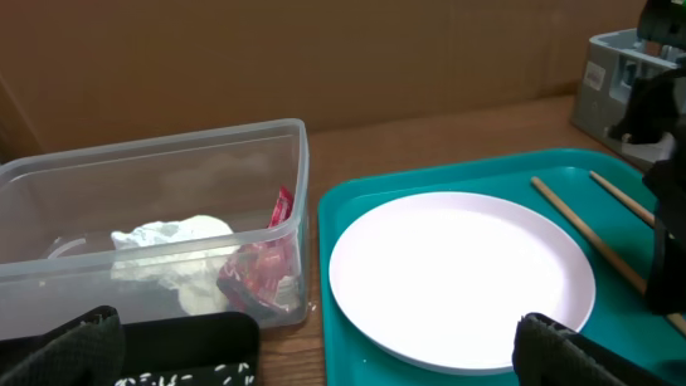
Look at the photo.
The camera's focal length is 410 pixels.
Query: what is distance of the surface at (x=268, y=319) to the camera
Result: Approx. 29.6cm
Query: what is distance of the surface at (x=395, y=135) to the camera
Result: Approx. 57.2cm
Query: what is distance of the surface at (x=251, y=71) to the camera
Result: Approx. 56.9cm
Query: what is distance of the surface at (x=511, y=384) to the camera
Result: Approx. 25.0cm
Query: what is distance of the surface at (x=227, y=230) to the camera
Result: Approx. 36.0cm
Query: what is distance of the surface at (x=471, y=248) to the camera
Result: Approx. 34.7cm
